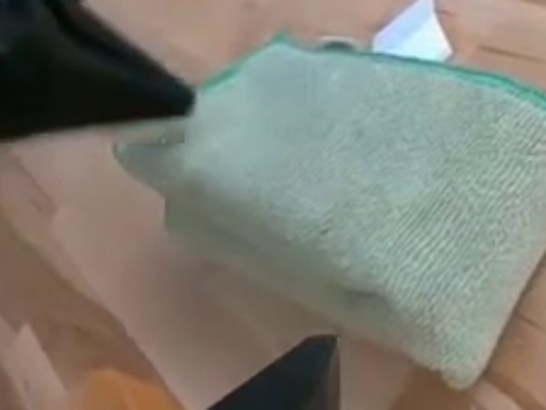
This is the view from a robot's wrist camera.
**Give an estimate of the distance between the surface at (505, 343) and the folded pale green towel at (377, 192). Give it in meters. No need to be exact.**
Roughly 0.07 meters.

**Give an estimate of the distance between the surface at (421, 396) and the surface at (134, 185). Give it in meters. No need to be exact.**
Roughly 0.25 meters.

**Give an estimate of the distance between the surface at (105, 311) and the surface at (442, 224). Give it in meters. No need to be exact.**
Roughly 0.24 meters.

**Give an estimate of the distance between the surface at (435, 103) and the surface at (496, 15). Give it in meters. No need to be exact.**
Roughly 0.09 meters.

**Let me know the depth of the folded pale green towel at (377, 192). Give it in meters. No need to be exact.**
It's 0.26 meters away.

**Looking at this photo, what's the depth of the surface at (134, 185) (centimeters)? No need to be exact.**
Approximately 47 centimeters.

